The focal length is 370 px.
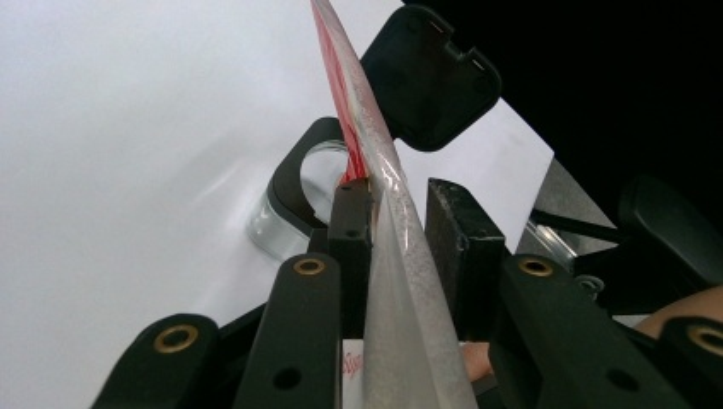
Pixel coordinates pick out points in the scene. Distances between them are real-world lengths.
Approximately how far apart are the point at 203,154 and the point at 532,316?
26.1 centimetres

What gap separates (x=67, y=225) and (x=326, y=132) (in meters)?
0.166

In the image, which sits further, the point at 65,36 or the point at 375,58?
the point at 65,36

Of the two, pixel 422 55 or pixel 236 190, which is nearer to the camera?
pixel 422 55

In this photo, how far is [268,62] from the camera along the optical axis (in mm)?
324

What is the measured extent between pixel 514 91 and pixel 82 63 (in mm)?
1133

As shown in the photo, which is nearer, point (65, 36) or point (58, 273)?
point (58, 273)

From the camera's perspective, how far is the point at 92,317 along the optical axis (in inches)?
8.31

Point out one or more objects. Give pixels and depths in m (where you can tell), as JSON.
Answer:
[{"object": "pouch", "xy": [401, 282]}, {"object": "jar", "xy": [294, 208], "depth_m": 0.200}]

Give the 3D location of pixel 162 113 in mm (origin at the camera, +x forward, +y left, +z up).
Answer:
(269, 145, 67)

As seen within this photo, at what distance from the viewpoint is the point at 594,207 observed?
1484 millimetres

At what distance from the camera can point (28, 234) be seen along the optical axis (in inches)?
8.29

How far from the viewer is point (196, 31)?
0.994ft

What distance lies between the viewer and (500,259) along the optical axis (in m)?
0.080

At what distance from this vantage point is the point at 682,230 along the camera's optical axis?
35.6 cm

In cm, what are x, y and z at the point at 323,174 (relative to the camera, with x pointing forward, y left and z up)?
(31.1, 3.2, 2.5)

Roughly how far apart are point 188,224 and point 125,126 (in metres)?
0.081

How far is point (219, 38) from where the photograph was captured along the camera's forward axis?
31.0 centimetres
